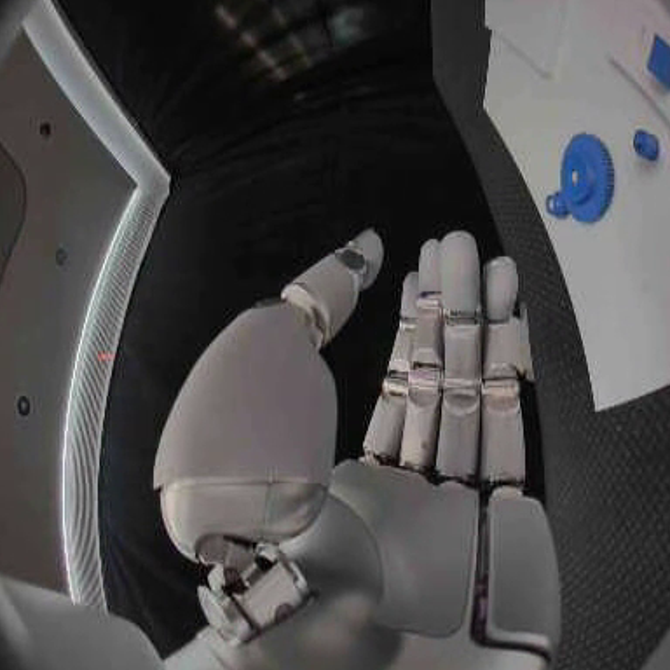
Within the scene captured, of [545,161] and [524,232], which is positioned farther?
[524,232]

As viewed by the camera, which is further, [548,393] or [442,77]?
[442,77]

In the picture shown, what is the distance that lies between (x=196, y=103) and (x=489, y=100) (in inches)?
55.65

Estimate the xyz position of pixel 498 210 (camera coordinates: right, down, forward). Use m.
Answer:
(0.268, -0.166, 0.310)

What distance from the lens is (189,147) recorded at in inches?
44.83

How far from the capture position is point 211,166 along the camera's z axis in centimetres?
115.6

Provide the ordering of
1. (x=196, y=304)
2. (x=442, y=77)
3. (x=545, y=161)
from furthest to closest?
(x=196, y=304), (x=442, y=77), (x=545, y=161)

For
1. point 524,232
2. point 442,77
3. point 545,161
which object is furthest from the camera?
point 442,77

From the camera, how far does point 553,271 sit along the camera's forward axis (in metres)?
0.18

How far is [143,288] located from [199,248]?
1.733ft

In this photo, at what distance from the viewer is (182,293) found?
0.91 m

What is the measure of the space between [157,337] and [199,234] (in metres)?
0.43

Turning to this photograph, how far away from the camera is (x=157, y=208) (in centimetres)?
121.4

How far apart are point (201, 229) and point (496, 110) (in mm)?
1170

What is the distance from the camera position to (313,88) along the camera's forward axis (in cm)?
96.9

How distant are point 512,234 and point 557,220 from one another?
0.12 metres

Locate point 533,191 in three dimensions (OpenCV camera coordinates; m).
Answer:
(0.230, -0.135, 0.194)

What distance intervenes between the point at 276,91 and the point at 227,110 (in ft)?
0.97

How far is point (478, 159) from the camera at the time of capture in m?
0.34

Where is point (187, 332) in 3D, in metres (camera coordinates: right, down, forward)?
(-0.578, -0.005, 0.826)

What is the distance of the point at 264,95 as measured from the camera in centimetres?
98.4

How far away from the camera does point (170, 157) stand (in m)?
1.16

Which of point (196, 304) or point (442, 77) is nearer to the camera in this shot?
point (442, 77)
